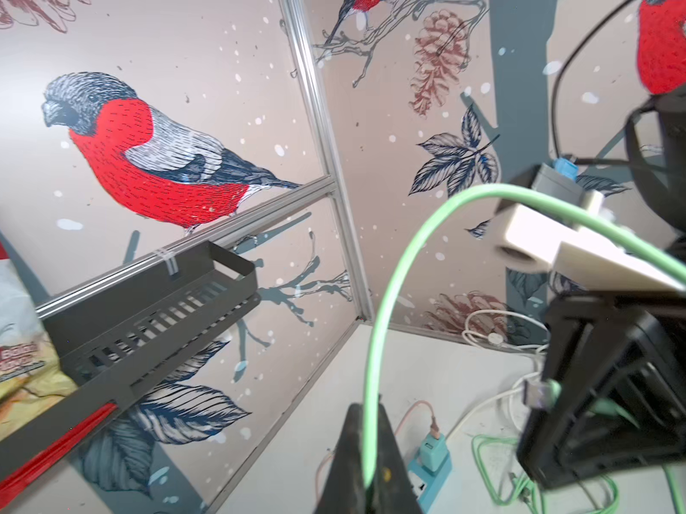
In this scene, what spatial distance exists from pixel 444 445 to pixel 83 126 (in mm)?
681

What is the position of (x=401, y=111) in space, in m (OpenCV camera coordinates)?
(0.130, -0.299, 0.618)

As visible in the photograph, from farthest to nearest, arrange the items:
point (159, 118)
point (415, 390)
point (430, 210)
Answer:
point (430, 210) > point (415, 390) > point (159, 118)

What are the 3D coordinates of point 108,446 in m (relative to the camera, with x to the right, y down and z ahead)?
(-0.342, 0.260, 0.457)

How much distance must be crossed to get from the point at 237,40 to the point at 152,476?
74.9 cm

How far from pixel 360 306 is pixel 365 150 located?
0.46 metres

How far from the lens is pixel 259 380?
2.178 ft

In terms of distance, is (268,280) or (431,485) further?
(268,280)

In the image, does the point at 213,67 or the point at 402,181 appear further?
the point at 402,181

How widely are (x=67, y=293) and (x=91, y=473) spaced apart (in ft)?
0.83

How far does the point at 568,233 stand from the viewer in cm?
13.4

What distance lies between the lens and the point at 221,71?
56.4 centimetres

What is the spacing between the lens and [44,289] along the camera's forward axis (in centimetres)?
39.6

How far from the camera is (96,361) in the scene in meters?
0.37

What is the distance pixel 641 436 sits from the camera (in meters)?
0.13

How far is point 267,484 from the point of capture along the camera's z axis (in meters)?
0.55

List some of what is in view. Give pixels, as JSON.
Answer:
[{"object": "green cable", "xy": [380, 320]}]

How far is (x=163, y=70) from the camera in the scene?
0.49m
